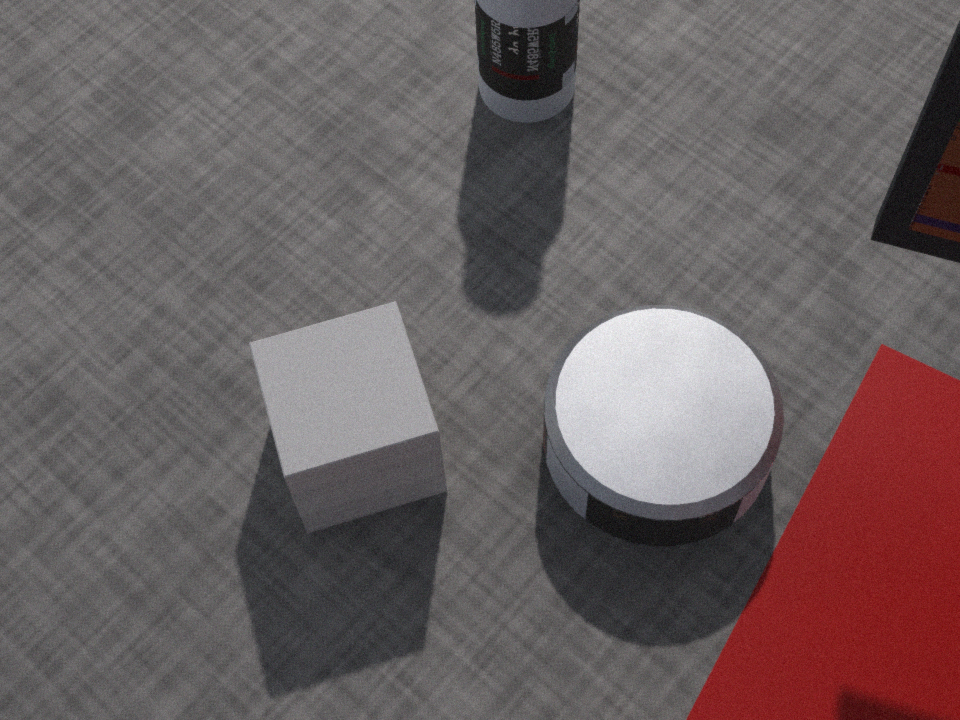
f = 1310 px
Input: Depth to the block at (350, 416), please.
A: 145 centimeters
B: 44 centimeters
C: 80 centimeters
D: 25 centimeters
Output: B
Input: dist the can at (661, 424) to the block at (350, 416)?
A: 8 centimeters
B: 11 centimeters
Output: B
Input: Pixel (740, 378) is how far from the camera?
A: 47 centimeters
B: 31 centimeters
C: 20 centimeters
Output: A
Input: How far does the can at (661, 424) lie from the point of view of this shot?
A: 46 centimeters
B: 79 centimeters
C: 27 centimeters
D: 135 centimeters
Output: A
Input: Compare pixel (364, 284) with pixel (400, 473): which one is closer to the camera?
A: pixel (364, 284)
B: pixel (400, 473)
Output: B
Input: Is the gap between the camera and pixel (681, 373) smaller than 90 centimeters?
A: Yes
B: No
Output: A
